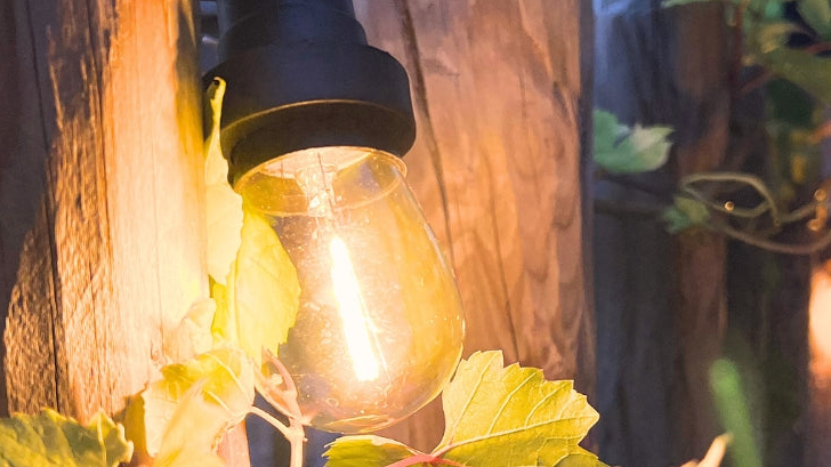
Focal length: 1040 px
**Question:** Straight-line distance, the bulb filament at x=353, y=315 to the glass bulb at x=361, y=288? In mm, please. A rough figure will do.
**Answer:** 7 mm.

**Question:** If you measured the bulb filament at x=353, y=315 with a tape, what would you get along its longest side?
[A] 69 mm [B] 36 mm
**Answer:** B

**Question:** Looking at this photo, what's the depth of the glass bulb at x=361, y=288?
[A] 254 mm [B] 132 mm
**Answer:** A

